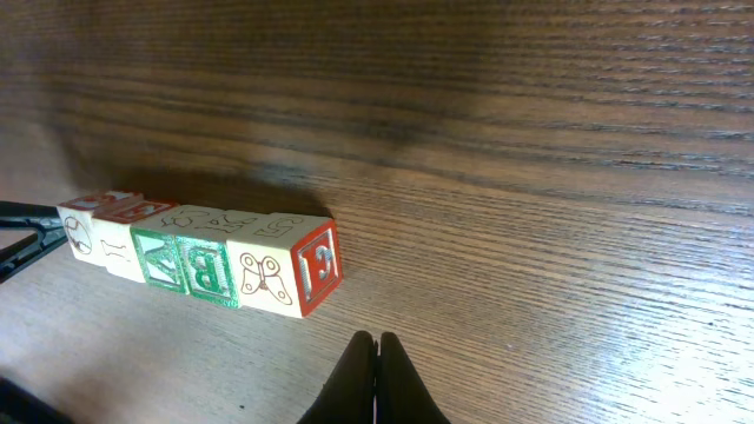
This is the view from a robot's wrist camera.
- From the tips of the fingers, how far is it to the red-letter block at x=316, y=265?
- I estimate 5.7 cm.
